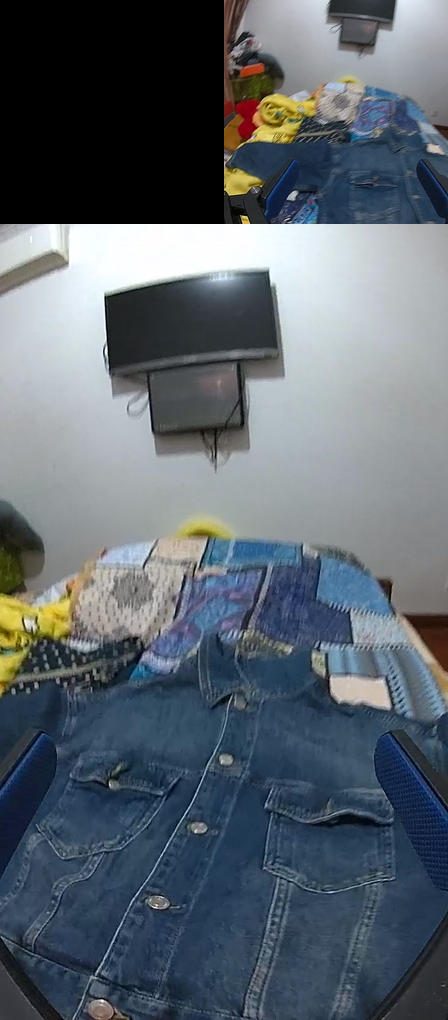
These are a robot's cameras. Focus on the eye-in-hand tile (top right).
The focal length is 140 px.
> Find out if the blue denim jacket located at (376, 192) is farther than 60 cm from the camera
No
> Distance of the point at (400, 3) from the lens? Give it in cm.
Close to 117.0 cm.
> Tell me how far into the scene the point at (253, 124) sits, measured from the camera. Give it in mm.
Estimated at 578 mm.
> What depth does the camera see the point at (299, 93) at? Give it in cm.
Somewhere near 116.4 cm.
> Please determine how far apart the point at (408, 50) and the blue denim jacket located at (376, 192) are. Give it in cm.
Somewhere around 163.0 cm.
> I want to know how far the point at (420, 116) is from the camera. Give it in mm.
It's roughly 820 mm from the lens.
